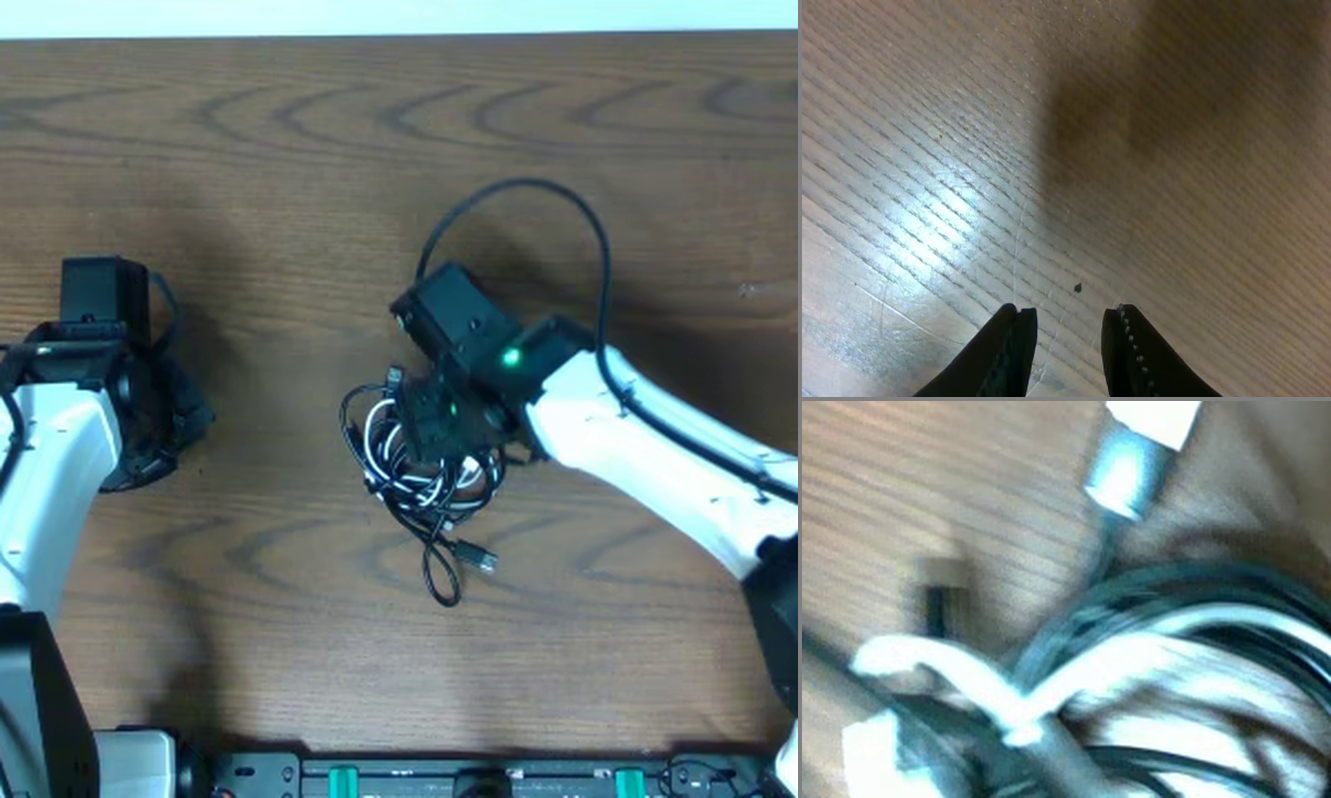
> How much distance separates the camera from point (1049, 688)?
That's 15.0 cm.
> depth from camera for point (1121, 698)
It's 15.8 cm away.
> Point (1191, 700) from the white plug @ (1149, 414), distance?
That's roughly 6.2 cm.
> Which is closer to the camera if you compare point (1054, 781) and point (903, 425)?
That's point (1054, 781).
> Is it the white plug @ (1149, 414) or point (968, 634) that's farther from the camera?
That would be point (968, 634).
